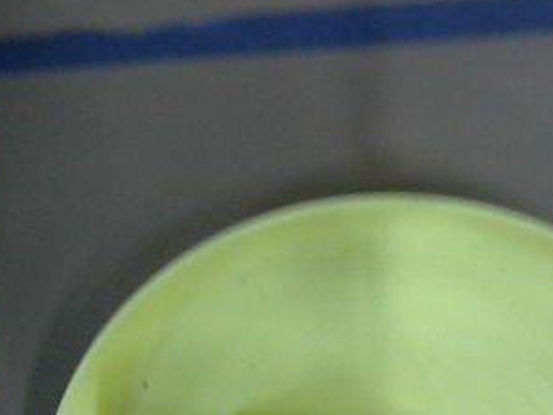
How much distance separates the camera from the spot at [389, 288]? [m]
approx. 0.220 m

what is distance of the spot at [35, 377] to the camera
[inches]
approx. 9.6 in

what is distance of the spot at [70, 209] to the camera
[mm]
approx. 233 mm

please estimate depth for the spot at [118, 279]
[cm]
approx. 23.5 cm

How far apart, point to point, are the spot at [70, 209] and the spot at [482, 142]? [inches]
approx. 4.3 in

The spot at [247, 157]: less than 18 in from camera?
yes

